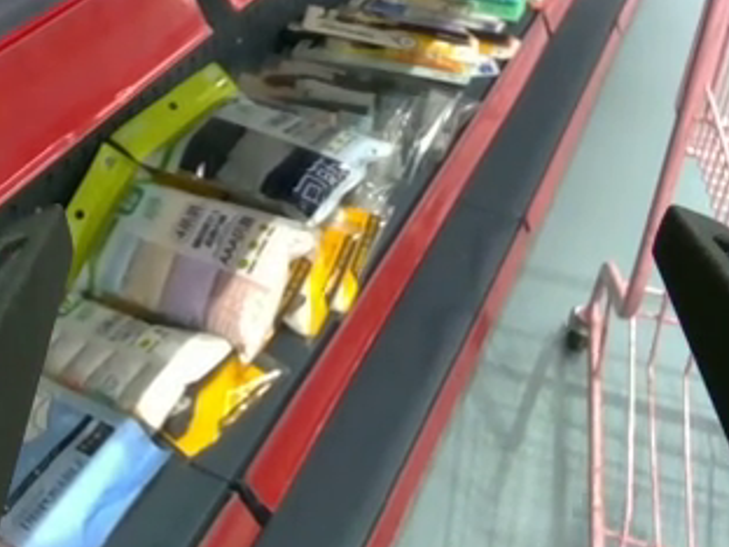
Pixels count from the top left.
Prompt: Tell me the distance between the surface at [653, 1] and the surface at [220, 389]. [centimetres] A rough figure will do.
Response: 204

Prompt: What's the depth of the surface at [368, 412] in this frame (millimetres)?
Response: 1056

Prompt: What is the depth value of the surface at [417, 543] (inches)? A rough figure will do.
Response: 42

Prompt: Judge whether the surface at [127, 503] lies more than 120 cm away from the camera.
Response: no

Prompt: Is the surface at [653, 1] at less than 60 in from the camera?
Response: no

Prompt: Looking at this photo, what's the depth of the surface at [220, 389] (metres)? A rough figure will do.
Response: 0.63

